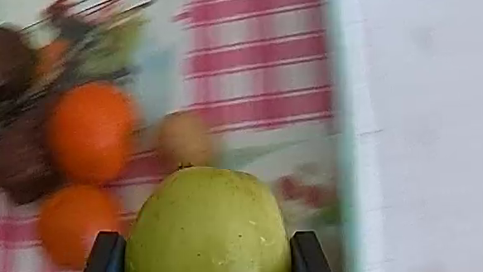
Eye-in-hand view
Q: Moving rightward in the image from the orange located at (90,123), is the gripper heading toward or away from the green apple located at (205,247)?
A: toward
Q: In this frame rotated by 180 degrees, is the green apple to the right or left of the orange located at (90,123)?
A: left
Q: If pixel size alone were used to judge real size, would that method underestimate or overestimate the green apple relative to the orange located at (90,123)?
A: overestimate
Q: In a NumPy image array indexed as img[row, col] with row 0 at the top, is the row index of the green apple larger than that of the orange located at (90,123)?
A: yes
